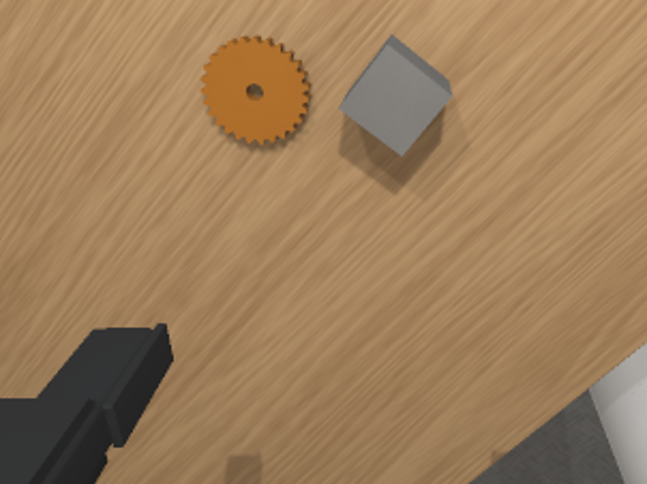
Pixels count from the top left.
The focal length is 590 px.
viewer distance to the cube seen at (x=397, y=95)	0.24 m
closer one (the surface at (x=626, y=28), the surface at (x=592, y=431))	the surface at (x=626, y=28)
the cube seen at (x=397, y=95) ↔ the gear seen at (x=262, y=71) distance	0.07 m
lens-to-gear seen at (x=262, y=71) distance	0.27 m
measured depth of the surface at (x=433, y=84)	0.24 m
closer to camera (the surface at (x=399, y=431) vs the surface at (x=502, y=264))	the surface at (x=502, y=264)
